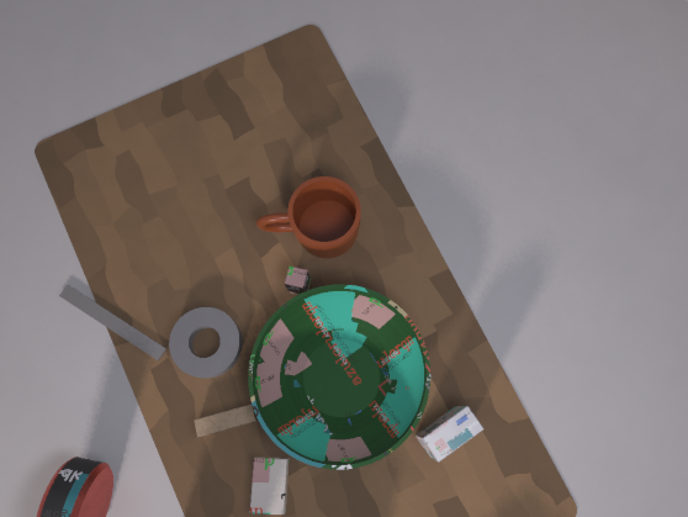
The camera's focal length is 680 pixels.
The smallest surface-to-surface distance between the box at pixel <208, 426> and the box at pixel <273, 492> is 0.033 metres.
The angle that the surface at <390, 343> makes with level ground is 53°.
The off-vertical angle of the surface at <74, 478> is 46°.
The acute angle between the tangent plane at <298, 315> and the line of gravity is 28°.
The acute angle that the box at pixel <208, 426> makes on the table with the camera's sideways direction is 15°.
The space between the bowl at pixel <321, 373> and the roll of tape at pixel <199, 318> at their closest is 0.041 metres.
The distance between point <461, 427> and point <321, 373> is 0.161 metres.
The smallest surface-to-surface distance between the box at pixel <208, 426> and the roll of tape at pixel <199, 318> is 0.037 metres.
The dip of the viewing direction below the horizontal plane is 77°.
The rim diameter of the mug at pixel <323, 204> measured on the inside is 0.063 metres.
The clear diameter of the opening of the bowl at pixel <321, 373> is 0.160 metres.
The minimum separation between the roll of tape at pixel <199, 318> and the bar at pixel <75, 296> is 0.007 metres.
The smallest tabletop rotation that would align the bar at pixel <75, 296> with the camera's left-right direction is 32°.
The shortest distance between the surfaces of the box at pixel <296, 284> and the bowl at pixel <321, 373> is 0.013 metres.
